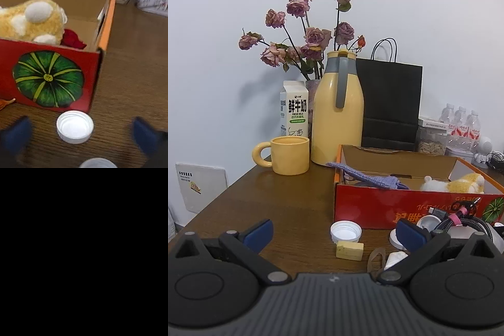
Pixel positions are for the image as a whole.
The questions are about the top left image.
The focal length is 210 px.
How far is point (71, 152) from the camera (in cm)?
15.8
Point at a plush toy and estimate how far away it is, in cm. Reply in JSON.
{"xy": [19, 22], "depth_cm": 17.9}
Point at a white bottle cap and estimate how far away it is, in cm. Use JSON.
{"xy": [75, 127], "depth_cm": 16.6}
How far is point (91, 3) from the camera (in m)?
0.349
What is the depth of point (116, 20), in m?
0.390
